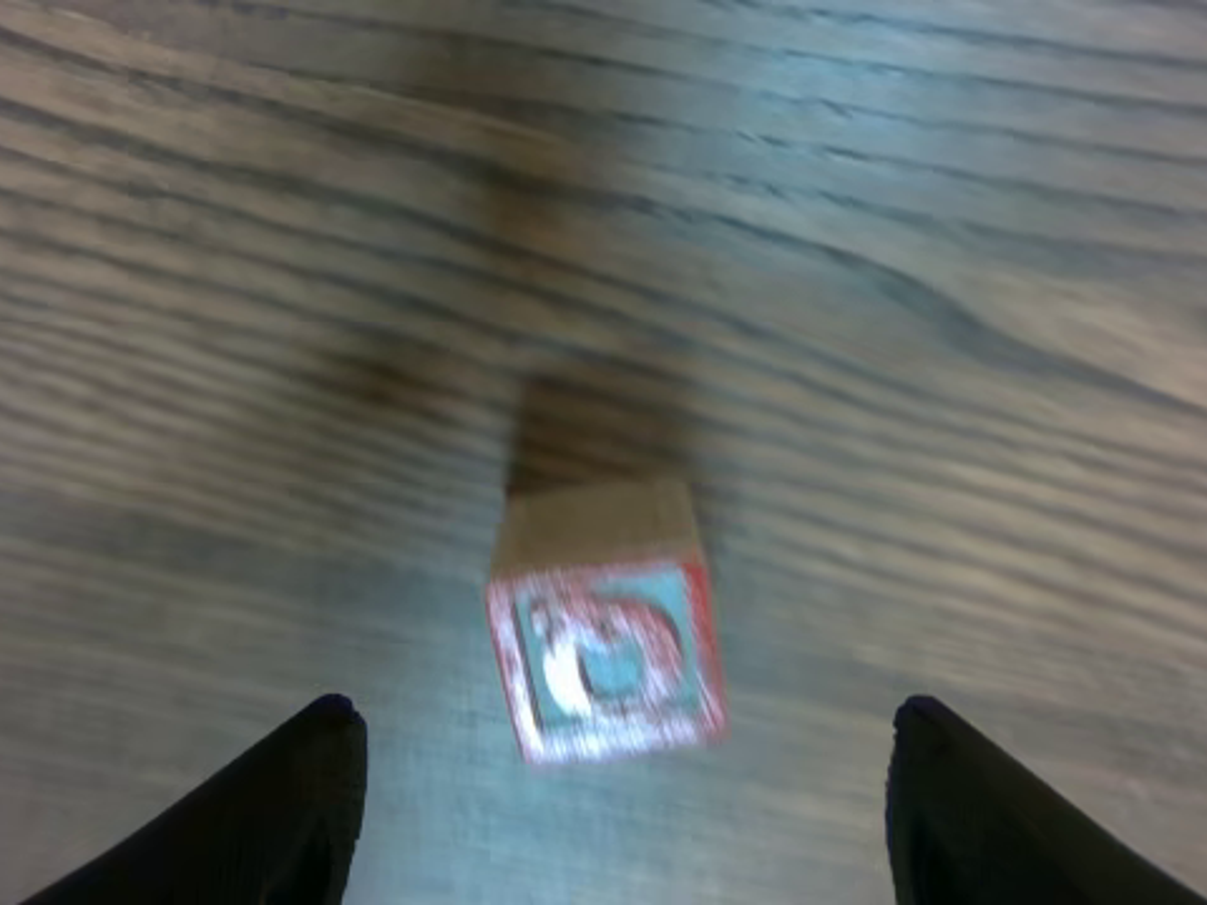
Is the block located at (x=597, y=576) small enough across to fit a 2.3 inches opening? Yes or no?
Yes
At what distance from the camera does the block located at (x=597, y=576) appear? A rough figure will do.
About 0.11 metres from the camera.
